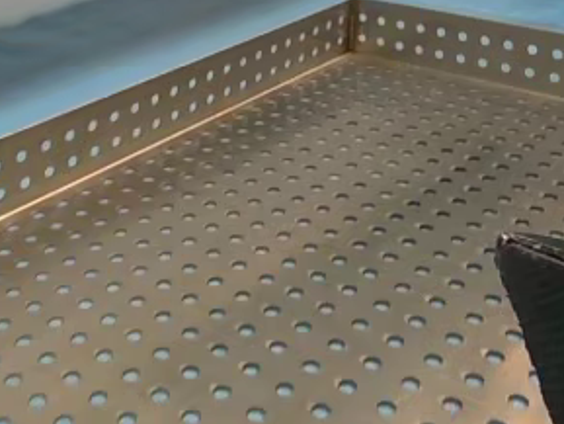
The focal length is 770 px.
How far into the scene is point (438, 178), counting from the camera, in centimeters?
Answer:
About 38.7 cm.
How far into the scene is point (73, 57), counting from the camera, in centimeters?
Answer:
About 53.5 cm.
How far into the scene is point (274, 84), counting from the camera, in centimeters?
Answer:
About 49.1 cm.
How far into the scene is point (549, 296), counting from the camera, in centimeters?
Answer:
About 9.9 cm.
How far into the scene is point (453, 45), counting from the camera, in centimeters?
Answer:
About 49.8 cm.
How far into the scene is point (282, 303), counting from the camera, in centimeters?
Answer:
About 30.5 cm.
